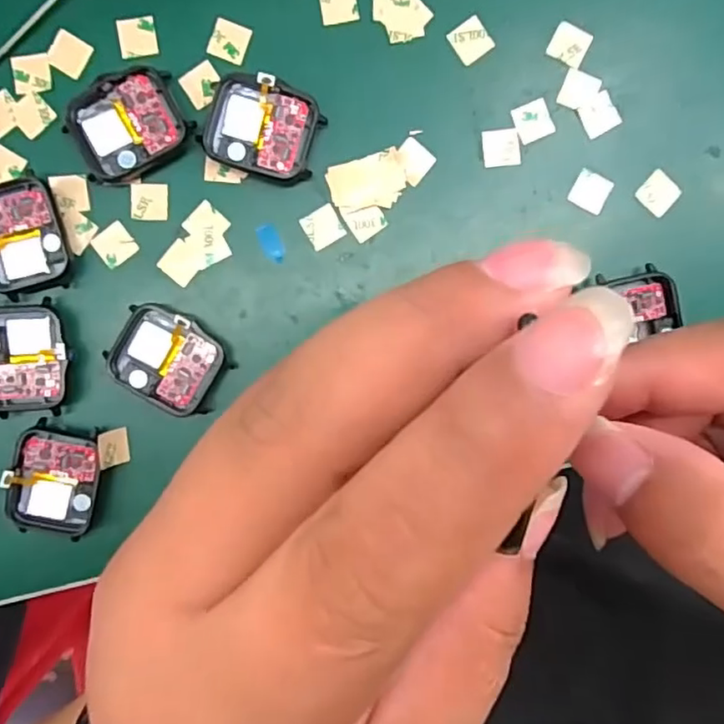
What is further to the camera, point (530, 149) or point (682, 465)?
point (530, 149)

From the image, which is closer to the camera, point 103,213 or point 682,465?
point 682,465

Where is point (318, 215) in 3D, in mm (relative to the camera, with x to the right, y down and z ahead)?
(-19, -63, 252)

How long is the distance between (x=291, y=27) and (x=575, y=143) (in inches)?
5.16

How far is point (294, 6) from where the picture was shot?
245 millimetres

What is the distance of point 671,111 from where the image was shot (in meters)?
0.258

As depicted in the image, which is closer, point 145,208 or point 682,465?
point 682,465

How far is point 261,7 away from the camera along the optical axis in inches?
9.64

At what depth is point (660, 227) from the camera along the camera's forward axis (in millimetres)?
262

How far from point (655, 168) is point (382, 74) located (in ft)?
0.410

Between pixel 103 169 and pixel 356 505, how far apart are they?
0.216 metres

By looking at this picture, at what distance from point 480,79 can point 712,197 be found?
113 mm

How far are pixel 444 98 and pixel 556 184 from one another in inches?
2.39

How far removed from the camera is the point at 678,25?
10.11 inches

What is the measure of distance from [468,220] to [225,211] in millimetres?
105

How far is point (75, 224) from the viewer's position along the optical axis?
24.4cm

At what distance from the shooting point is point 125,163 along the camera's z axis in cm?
23.5

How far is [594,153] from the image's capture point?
257mm

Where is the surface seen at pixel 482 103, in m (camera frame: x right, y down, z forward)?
(0.051, -0.111, 0.253)

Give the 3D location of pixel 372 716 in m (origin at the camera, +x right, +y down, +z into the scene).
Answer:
(0.002, 0.068, 0.114)

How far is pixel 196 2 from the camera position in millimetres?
242
